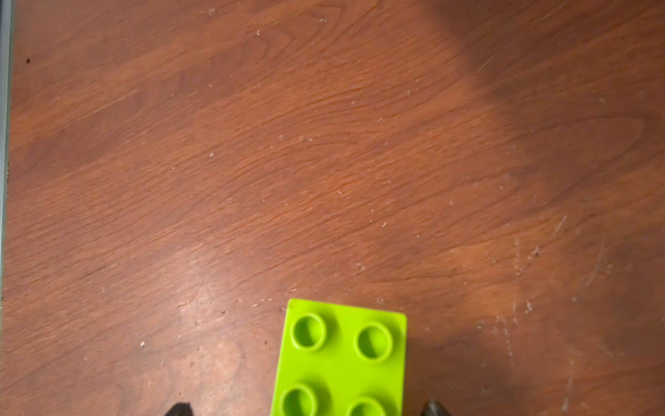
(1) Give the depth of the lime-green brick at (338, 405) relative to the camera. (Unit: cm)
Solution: 8 centimeters
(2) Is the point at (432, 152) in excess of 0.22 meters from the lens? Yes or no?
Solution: No
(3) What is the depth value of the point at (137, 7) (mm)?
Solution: 252 millimeters
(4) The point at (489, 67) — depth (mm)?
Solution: 185 millimeters
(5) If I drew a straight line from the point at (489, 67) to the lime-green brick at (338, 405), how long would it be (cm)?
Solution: 17 centimeters
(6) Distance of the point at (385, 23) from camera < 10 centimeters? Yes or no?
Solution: No
